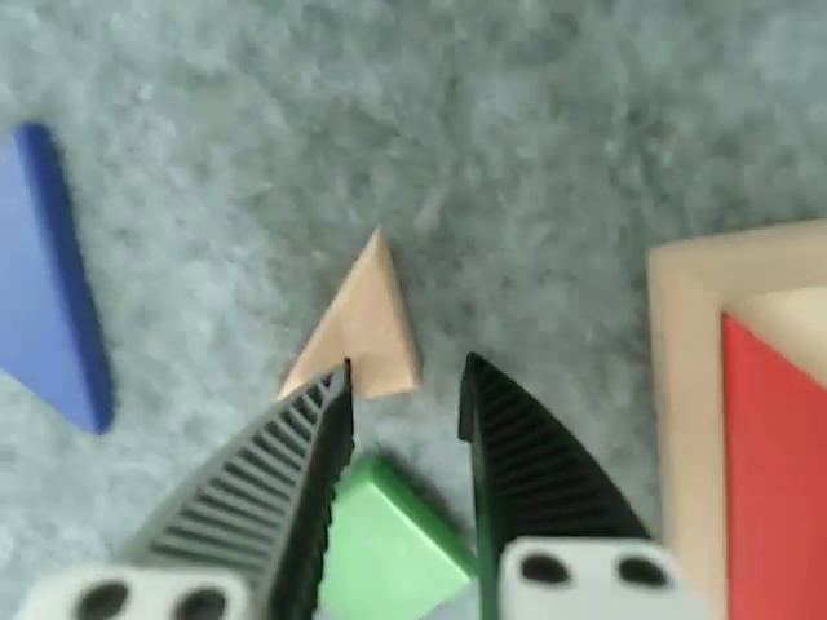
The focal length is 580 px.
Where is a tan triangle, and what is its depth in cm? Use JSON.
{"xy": [365, 327], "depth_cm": 11.9}
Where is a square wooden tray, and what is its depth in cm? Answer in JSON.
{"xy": [684, 337], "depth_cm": 10.9}
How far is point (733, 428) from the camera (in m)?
0.114
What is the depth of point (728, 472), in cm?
11.7
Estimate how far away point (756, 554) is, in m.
0.122
